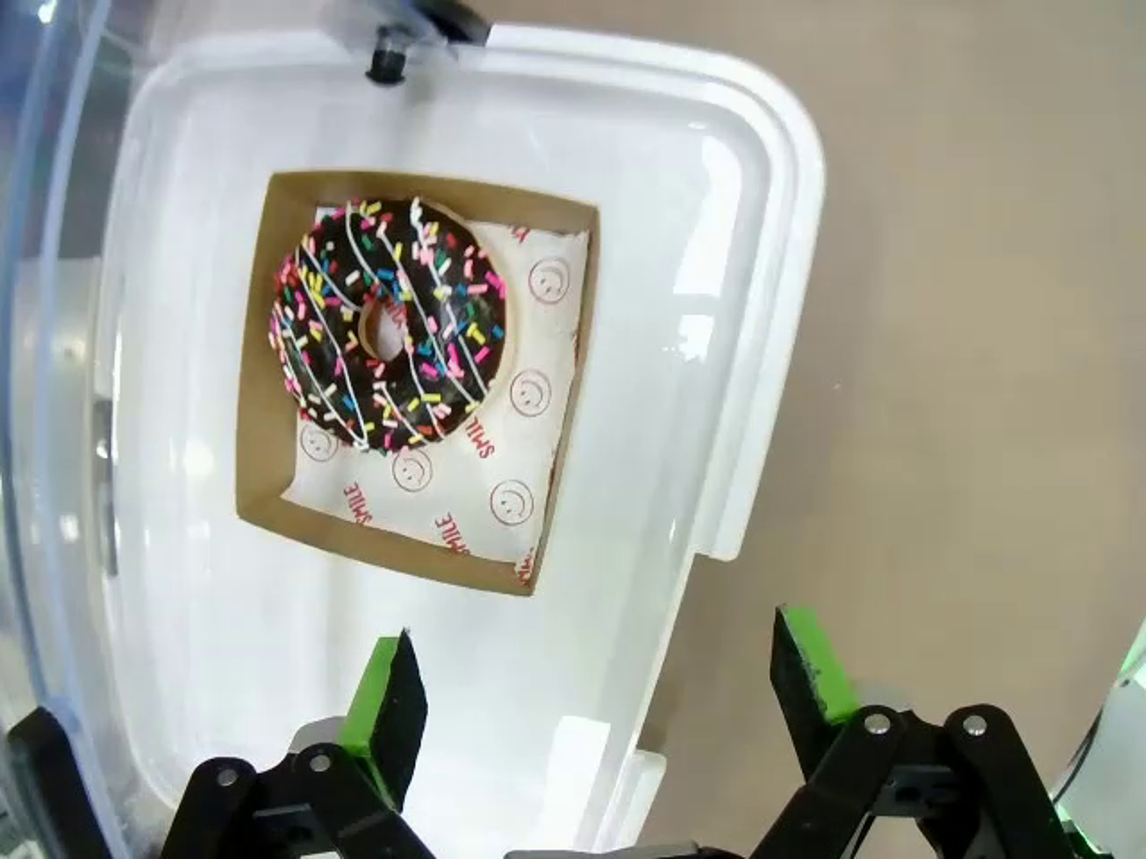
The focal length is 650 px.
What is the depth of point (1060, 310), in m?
0.218
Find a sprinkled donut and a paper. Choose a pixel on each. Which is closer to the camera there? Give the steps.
Sprinkled donut: pixel (396, 258), depth: about 20.9 cm
Paper: pixel (468, 493), depth: about 25.7 cm
Comparison: 20.9 < 25.7
Closer to the camera: sprinkled donut
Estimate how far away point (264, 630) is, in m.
0.296
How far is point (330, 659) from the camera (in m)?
0.293
